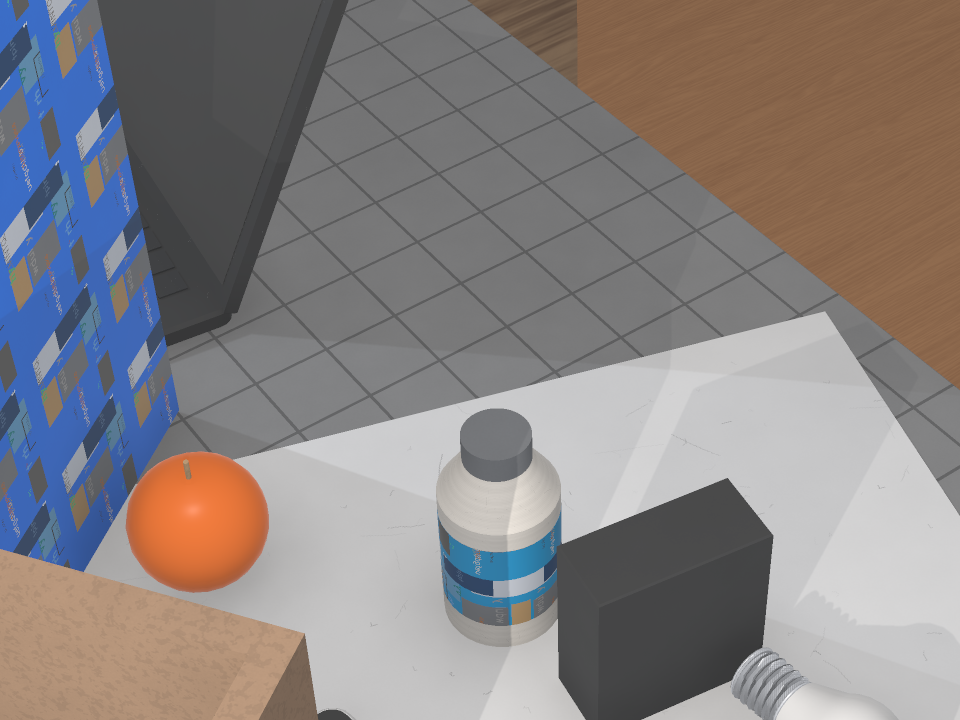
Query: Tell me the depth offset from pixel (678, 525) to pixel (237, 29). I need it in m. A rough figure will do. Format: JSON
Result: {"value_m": 0.20}
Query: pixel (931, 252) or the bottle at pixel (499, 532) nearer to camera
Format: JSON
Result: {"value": "bottle at pixel (499, 532)"}
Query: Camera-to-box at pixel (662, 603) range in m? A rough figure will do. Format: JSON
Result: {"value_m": 0.81}
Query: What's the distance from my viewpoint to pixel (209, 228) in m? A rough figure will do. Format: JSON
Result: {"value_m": 1.05}
